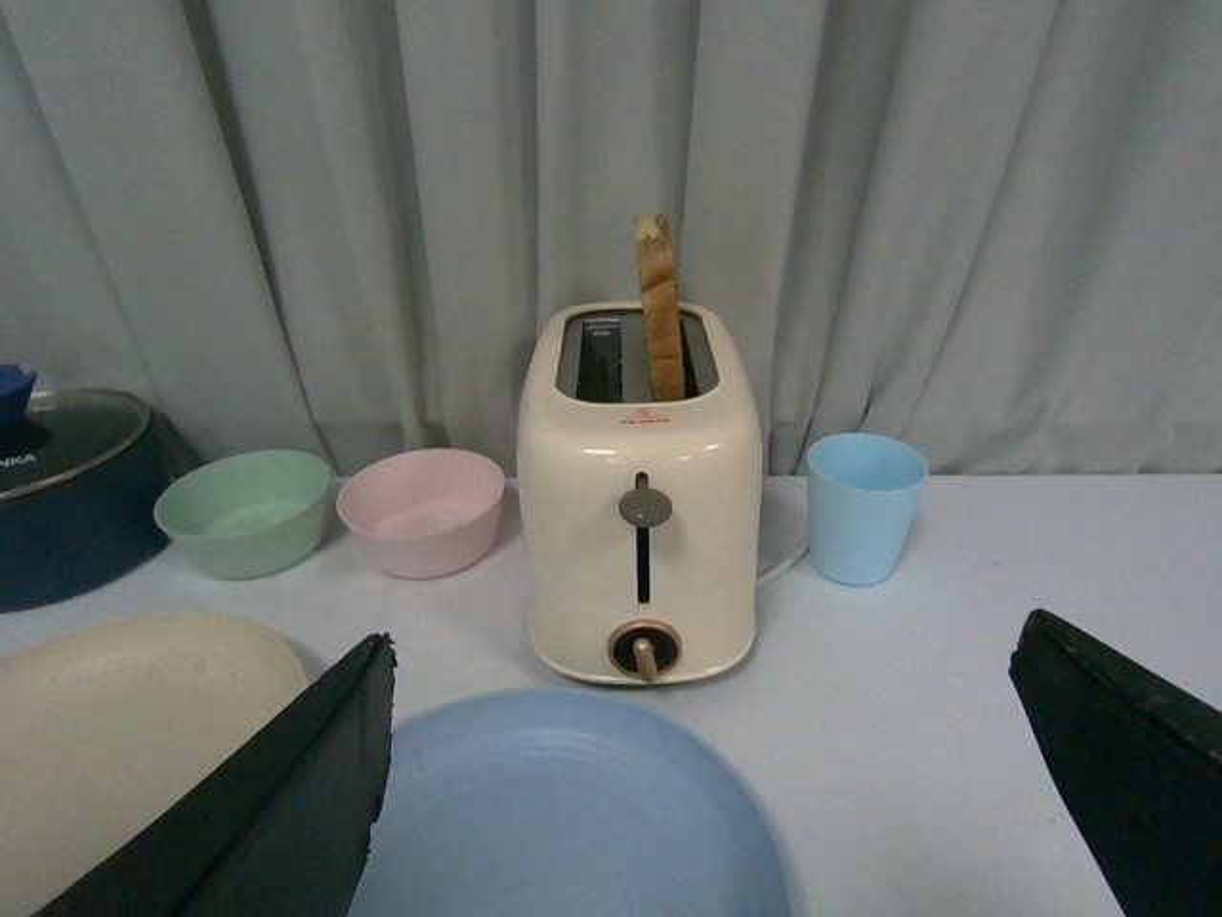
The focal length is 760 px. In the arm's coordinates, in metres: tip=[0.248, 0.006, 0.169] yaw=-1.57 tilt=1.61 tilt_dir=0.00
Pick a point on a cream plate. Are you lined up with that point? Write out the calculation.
Cream plate: at (134, 717)
Where the gripper would land if lowered vertically: below the picture
Offset right in the picture ~ -0.278 m
Offset up in the picture ~ 0.225 m
Picture right, in the arm's axes = (cos(yaw), sin(yaw)) = (cos(-1.57), sin(-1.57)) = (0.001, -1.000)
Picture up, in the arm's axes = (-sin(yaw), cos(yaw)) = (1.000, 0.001)
Move = offset right * picture right + offset up * picture up = -0.278 * (0.001, -1.000) + 0.225 * (1.000, 0.001) = (0.225, 0.278) m
New position = tip + move = (0.248, 0.006) + (0.225, 0.278) = (0.473, 0.284) m
Distance to move = sqrt(0.225**2 + 0.278**2) = 0.358 m
Lined up (within 0.02 m)? 0.358 >= 0.02, so no
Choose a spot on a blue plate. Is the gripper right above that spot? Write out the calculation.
Blue plate: at (564, 812)
Where the gripper would land if lowered vertically: below the picture
Offset right in the picture ~ -0.038 m
Offset up in the picture ~ 0.163 m
Picture right, in the arm's axes = (cos(yaw), sin(yaw)) = (cos(-1.57), sin(-1.57)) = (0.001, -1.000)
Picture up, in the arm's axes = (-sin(yaw), cos(yaw)) = (1.000, 0.001)
Move = offset right * picture right + offset up * picture up = -0.038 * (0.001, -1.000) + 0.163 * (1.000, 0.001) = (0.163, 0.038) m
New position = tip + move = (0.248, 0.006) + (0.163, 0.038) = (0.411, 0.044) m
Distance to move = sqrt(0.163**2 + 0.038**2) = 0.167 m
Lined up (within 0.02 m)? 0.167 >= 0.02, so no
